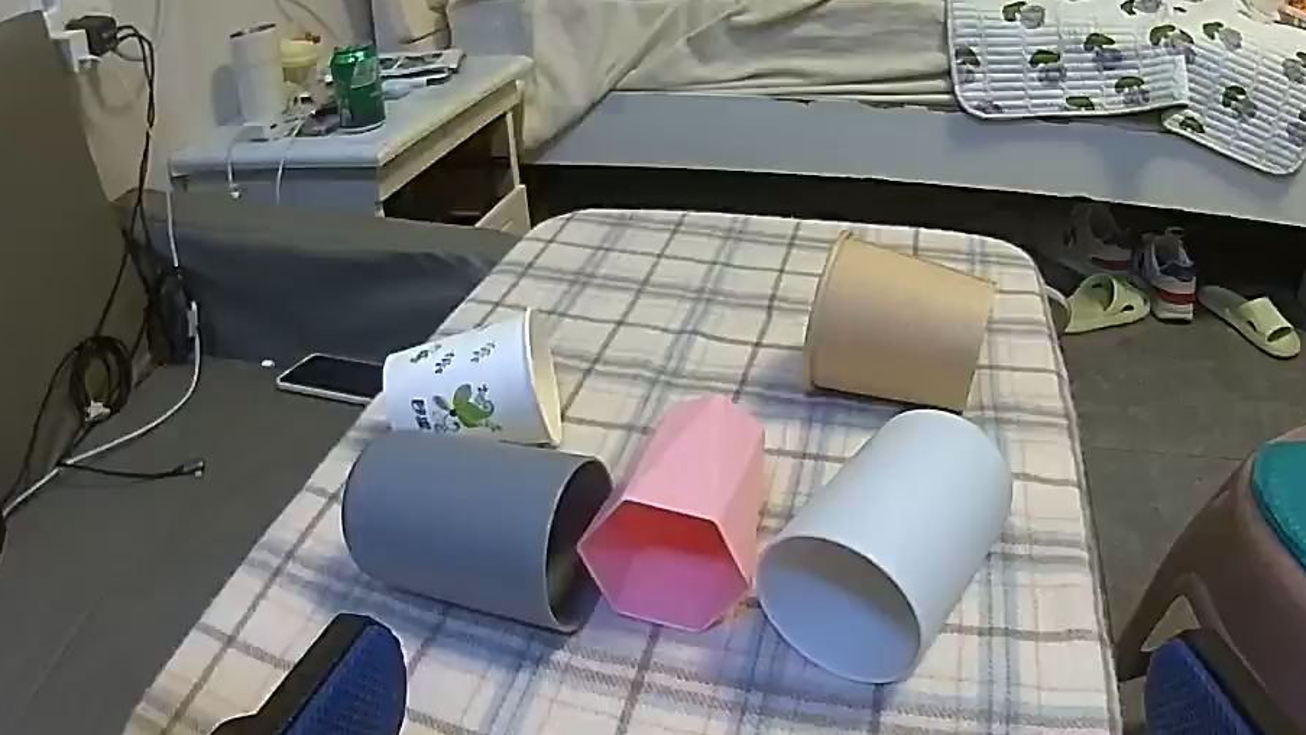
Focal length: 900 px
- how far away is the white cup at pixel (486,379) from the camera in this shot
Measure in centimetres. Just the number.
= 41.7
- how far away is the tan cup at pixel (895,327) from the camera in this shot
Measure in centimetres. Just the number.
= 45.1
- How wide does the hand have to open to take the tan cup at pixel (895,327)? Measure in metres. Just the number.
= 0.087
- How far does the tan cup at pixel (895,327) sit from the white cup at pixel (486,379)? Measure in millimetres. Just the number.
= 205
